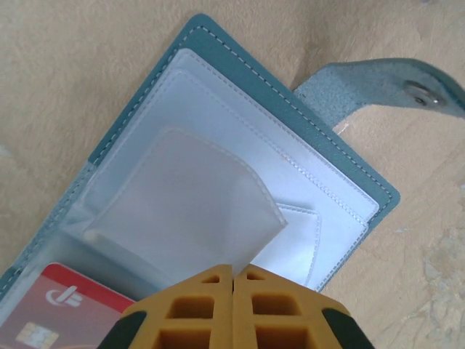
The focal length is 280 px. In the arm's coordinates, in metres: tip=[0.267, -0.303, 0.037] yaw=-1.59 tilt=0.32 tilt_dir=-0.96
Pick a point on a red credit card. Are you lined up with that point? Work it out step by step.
Red credit card: pixel (67, 310)
Where the gripper would land: (228, 267)
Gap right in the picture ≈ -0.053 m
Gap up in the picture ≈ -0.010 m
Picture right, in the arm's axes = (cos(yaw), sin(yaw)) = (cos(-1.59), sin(-1.59)) = (-0.019, -1.000)
Picture up, in the arm's axes = (-sin(yaw), cos(yaw)) = (1.000, -0.019)
Move = gap right × picture right + gap up × picture up = -0.053 × (-0.019, -1.000) + (-0.010) × (1.000, -0.019) = (-0.009, 0.053) m
Goal = tip + move = (0.267, -0.303) + (-0.009, 0.053) = (0.258, -0.250) m
Length of the move = √((-0.009)² + 0.053²) = 0.054 m
Lined up (within 0.02 m)? 0.054 ≥ 0.02, so no
